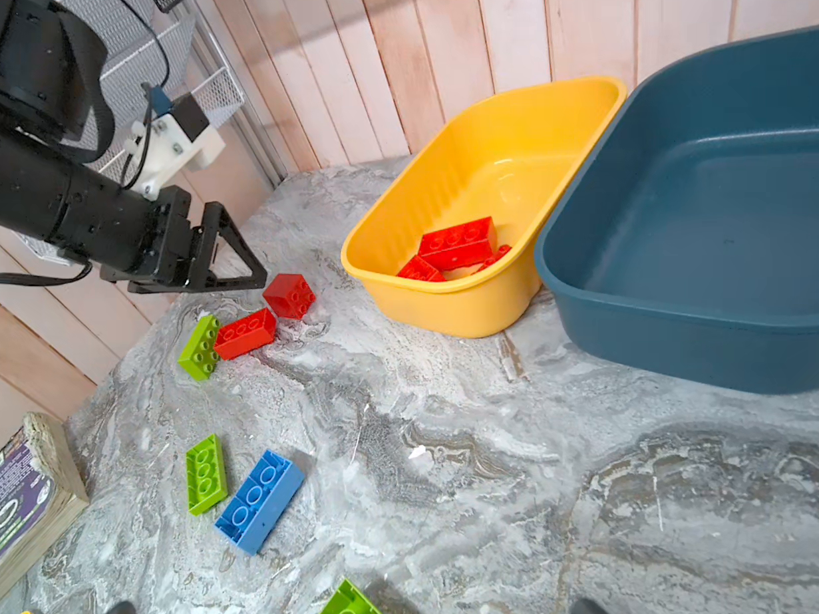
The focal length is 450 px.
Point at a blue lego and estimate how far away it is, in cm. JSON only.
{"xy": [260, 501], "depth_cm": 32.6}
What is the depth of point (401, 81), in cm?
59.2
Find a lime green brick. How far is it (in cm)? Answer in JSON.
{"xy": [198, 360], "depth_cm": 48.9}
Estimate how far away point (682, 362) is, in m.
0.25
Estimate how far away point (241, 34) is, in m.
0.68
